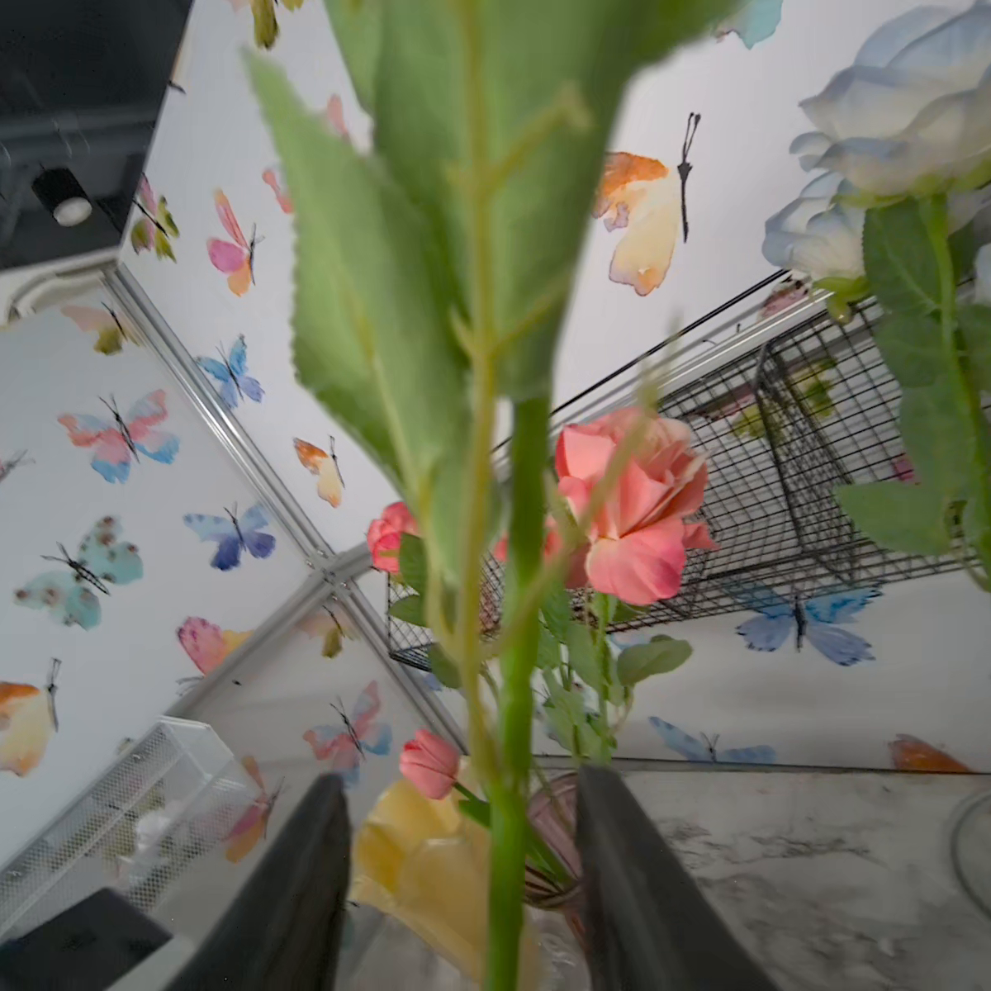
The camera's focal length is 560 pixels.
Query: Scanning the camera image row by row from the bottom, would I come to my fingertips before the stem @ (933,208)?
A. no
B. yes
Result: B. yes
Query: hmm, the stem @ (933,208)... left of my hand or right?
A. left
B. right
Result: B. right
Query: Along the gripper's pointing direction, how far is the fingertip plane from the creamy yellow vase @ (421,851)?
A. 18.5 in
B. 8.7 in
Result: B. 8.7 in
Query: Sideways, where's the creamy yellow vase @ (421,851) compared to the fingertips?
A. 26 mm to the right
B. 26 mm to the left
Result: B. 26 mm to the left
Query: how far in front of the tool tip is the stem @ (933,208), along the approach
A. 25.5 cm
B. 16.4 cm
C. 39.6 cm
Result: B. 16.4 cm
